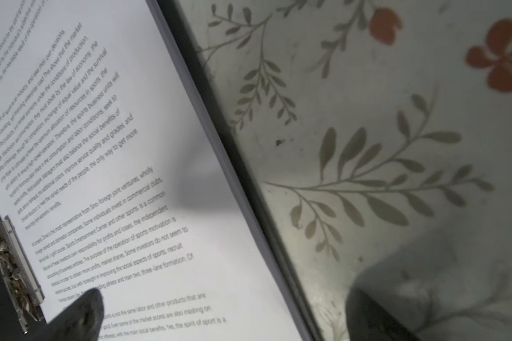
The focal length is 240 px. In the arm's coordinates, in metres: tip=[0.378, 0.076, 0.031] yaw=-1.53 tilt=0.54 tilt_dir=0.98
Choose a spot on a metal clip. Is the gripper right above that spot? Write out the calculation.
Metal clip: at (24, 289)
Where the gripper would land: (243, 272)
Error right in the picture ≈ -0.201 m
Error up in the picture ≈ -0.068 m
Picture right, in the arm's axes = (cos(yaw), sin(yaw)) = (cos(-1.53), sin(-1.53)) = (0.041, -0.999)
Picture up, in the arm's axes = (-sin(yaw), cos(yaw)) = (0.999, 0.041)
Move = error right × picture right + error up × picture up = -0.201 × (0.041, -0.999) + (-0.068) × (0.999, 0.041) = (-0.076, 0.198) m
New position = tip + move = (0.378, 0.076) + (-0.076, 0.198) = (0.302, 0.274) m
Distance to move = √((-0.076)² + 0.198²) = 0.212 m
Lined up (within 0.02 m)? 0.212 ≥ 0.02, so no
